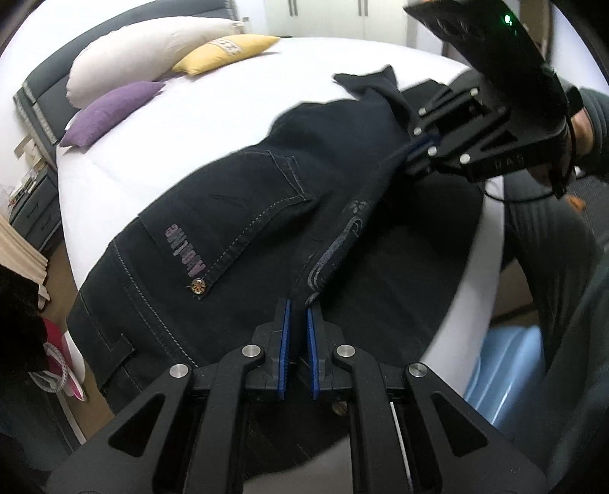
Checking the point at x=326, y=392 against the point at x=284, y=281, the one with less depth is the point at x=326, y=392.
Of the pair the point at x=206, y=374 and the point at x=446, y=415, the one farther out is the point at x=206, y=374.
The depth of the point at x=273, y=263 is 16 centimetres.
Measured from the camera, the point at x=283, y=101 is 46 centimetres away.
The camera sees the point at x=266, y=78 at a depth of 61 centimetres.
